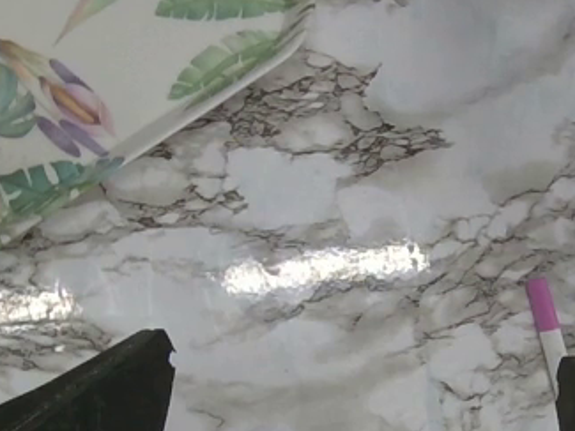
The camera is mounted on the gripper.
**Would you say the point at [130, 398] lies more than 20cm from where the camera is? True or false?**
false

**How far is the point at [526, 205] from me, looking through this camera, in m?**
0.395m

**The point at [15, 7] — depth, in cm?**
32.7cm

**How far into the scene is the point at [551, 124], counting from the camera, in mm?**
411mm

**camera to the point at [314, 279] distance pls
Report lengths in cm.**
35.0cm

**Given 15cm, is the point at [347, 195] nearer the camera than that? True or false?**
false

